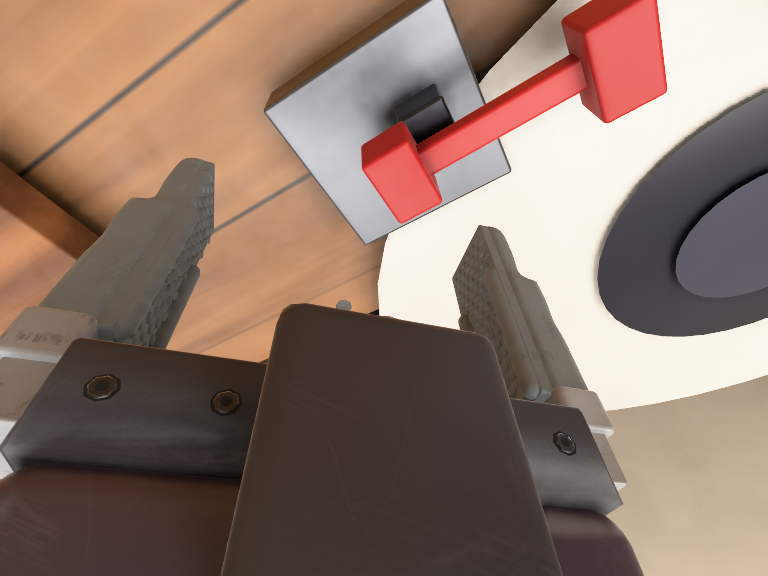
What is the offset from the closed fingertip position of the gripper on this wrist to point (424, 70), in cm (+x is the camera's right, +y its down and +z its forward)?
(3.3, -8.2, 4.5)

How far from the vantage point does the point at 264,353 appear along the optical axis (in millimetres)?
379

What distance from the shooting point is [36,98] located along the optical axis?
22.5 centimetres

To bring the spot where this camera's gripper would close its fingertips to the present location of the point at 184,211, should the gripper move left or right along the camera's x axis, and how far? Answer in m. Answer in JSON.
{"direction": "left", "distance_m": 0.041}

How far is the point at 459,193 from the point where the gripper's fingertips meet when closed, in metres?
0.113

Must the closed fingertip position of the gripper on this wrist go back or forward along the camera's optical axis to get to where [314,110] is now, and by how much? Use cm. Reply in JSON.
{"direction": "forward", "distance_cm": 5.4}

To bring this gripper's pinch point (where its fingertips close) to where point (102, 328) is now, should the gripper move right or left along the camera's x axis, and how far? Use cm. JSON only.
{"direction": "left", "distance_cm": 4.1}

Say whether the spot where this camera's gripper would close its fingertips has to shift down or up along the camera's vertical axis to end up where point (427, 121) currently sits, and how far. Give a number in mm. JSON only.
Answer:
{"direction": "up", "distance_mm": 55}

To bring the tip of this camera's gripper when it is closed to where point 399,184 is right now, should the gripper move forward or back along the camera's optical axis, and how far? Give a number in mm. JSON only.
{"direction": "forward", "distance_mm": 33}

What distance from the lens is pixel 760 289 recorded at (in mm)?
316

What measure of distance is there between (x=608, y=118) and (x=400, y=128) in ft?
0.283

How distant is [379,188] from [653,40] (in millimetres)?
116

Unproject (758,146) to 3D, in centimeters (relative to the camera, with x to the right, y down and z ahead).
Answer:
(21.3, -8.0, 23.6)

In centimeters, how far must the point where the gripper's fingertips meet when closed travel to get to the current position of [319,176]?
9.1

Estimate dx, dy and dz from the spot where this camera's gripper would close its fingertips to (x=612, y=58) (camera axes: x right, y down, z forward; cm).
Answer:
(9.9, -6.3, -0.1)

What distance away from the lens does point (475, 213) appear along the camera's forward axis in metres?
0.260

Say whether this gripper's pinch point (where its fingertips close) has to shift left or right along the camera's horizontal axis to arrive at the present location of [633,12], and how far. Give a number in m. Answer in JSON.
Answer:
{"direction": "right", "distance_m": 0.101}

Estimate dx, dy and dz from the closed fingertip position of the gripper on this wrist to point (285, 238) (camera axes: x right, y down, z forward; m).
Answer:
(-0.056, -0.012, 0.139)

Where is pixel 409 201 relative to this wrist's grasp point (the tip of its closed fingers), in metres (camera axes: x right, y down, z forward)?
(0.026, -0.018, 0.039)

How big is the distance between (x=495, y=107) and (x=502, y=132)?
0.012 m
